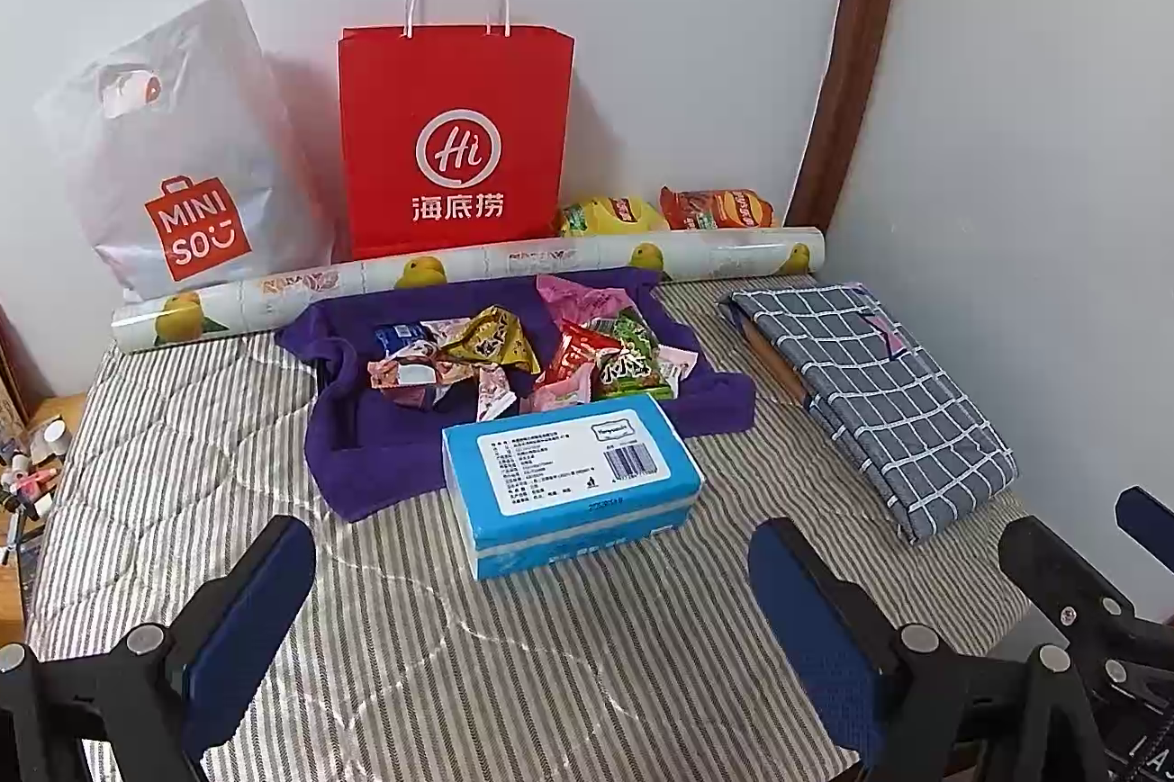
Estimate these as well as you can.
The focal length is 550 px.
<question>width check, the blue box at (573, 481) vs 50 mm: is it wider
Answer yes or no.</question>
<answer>yes</answer>
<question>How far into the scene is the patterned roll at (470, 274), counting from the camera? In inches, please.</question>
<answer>The distance between the lens and the patterned roll at (470, 274) is 21.4 in.</answer>
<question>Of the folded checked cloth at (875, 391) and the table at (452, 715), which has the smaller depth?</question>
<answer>Of the folded checked cloth at (875, 391) and the table at (452, 715), nearest the camera position is the table.</answer>
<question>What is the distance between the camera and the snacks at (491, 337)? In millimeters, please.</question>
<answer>Along the camera's viewing axis, the snacks at (491, 337) is 454 mm out.</answer>
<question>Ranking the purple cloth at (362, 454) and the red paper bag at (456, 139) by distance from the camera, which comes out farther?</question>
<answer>As for the purple cloth at (362, 454) and the red paper bag at (456, 139), the farther away is the red paper bag.</answer>
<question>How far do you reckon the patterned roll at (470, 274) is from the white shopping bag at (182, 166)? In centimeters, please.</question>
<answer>Going straight from the patterned roll at (470, 274) to the white shopping bag at (182, 166) covers 30.3 cm.</answer>
